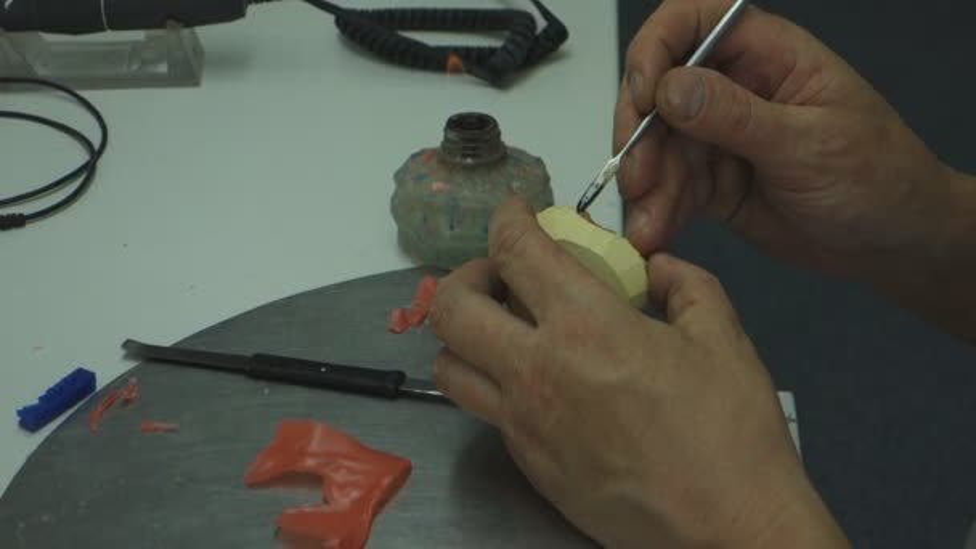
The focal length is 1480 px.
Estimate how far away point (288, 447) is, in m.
0.63
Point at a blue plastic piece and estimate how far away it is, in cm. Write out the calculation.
Position in the image: (58, 400)
Edge pixels: (21, 427), (93, 373)
Size in pixels = sqrt((93 - 21)^2 + (427 - 373)^2) = 90 px
Physical size: about 4.0 cm
Distance from the camera = focal length * physical size / size in pixels = 1480 * 4.0 / 90 = 65.8 cm
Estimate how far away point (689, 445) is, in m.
0.55
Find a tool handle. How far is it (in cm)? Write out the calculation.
Position in the image: (328, 376)
Edge pixels: (251, 365), (402, 384)
Size in pixels = sqrt((402 - 251)^2 + (384 - 365)^2) = 152 px
Physical size: about 6.8 cm
Distance from the camera = focal length * physical size / size in pixels = 1480 * 6.8 / 152 = 66.2 cm
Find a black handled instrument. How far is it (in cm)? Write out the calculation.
Position in the image: (296, 371)
Edge pixels: (122, 345), (447, 400)
Size in pixels = sqrt((447 - 122)^2 + (400 - 345)^2) = 330 px
Physical size: about 14.6 cm
Distance from the camera = focal length * physical size / size in pixels = 1480 * 14.6 / 330 = 65.5 cm
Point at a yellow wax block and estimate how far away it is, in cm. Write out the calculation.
Position in the image: (599, 252)
Edge pixels: (546, 209), (646, 291)
Size in pixels = sqrt((646 - 546)^2 + (291 - 209)^2) = 129 px
Physical size: about 5.3 cm
Distance from the camera = focal length * physical size / size in pixels = 1480 * 5.3 / 129 = 60.8 cm
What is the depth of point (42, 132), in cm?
84.1
